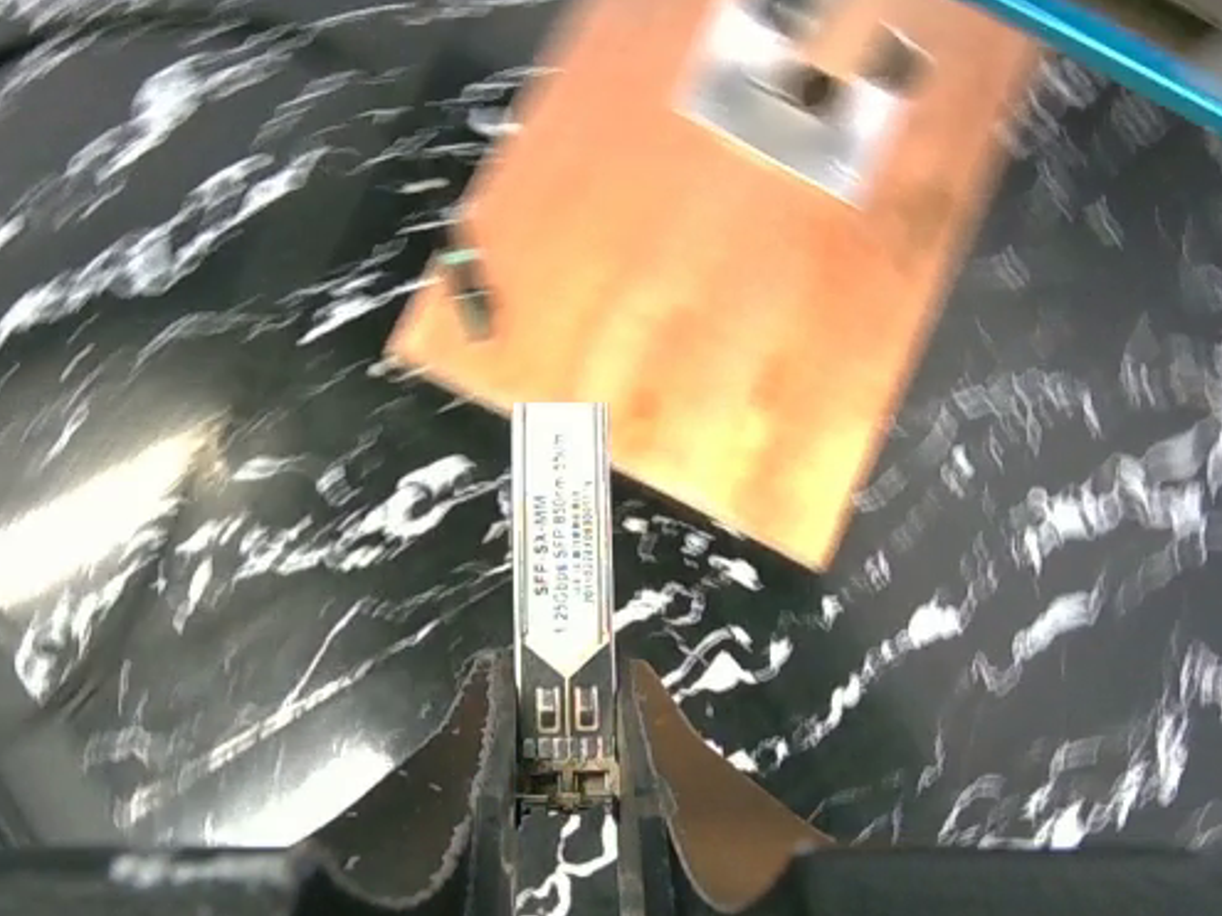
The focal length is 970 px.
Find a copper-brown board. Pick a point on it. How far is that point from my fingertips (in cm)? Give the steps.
Where the fingertips would meet: pixel (571, 677), depth ≈ 14.9 cm
Copper-brown board: pixel (680, 282), depth ≈ 45.6 cm
Forward = object depth - fingertip depth = 45.6 - 14.9 = 30.7 cm
Right of the fingertips ≈ 4.8 cm
Down from the fingertips ≈ -14.6 cm
Total distance = sqrt(forward^2 + right^2 + down^2) = sqrt(30.7^2 + 4.8^2 + (-14.6)^2) = 34.3 cm
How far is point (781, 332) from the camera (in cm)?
46.2
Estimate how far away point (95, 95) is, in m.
0.435
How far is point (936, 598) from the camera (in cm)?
47.4
